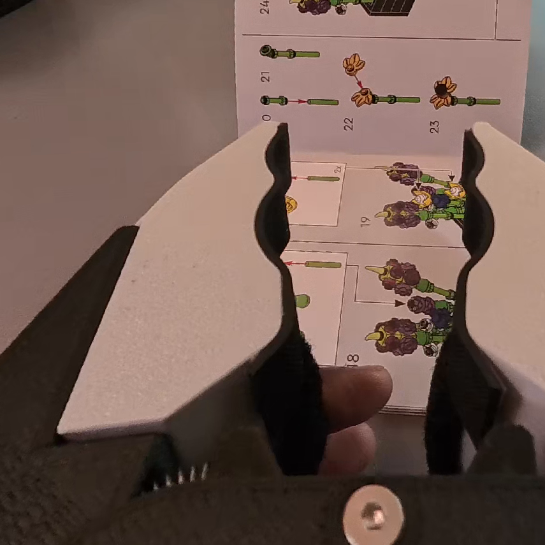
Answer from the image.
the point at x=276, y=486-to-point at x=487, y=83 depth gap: 12.3 centimetres
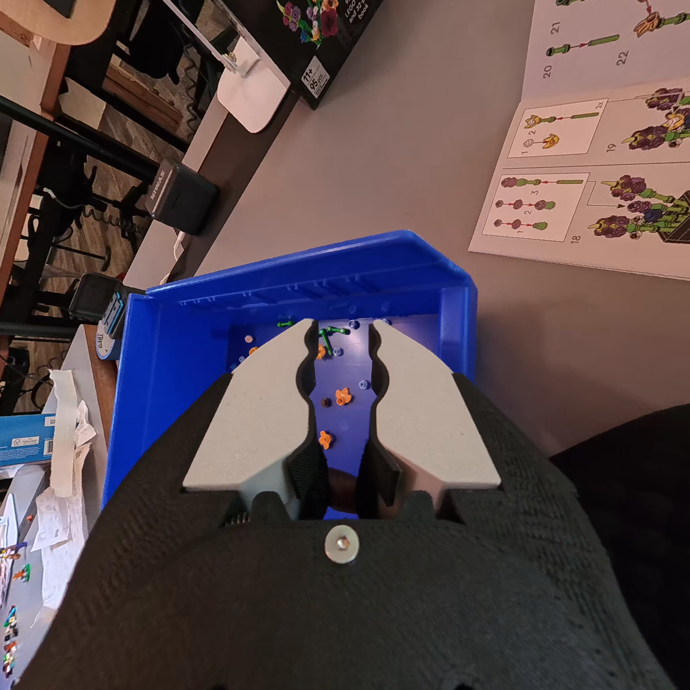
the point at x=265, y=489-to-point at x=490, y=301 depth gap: 12.9 centimetres
